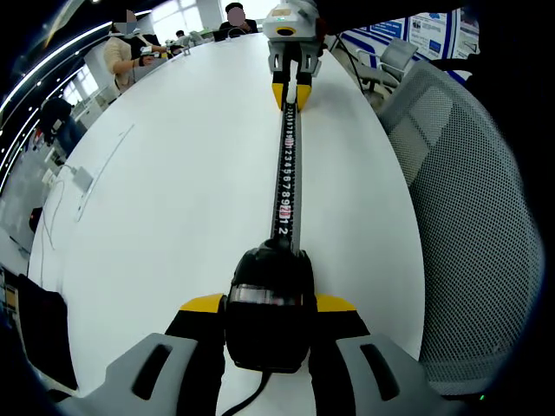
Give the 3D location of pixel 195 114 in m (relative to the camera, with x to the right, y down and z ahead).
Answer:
(-0.159, -0.197, 0.314)

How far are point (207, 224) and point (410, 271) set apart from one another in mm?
238

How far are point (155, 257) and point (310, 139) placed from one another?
25.9 cm

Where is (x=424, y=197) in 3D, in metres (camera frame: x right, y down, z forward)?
(0.210, -0.019, 0.190)

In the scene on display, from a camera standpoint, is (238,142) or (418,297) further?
(238,142)

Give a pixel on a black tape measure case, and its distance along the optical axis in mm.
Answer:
(270, 303), 77 mm

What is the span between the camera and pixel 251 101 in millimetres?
314

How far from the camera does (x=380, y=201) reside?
19.7 cm

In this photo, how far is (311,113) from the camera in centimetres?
27.9

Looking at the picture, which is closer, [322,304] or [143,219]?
[322,304]

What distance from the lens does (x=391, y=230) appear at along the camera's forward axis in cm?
18.0

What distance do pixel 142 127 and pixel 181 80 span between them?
0.290m

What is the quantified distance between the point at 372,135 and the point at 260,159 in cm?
18.6

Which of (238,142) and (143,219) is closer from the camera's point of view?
(143,219)

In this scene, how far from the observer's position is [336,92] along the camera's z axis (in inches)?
12.48

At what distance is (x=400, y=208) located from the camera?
0.190 meters

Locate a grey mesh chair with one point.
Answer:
[468, 217]

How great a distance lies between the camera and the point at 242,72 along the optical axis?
40.9 cm

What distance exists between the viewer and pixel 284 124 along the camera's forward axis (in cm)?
25.7
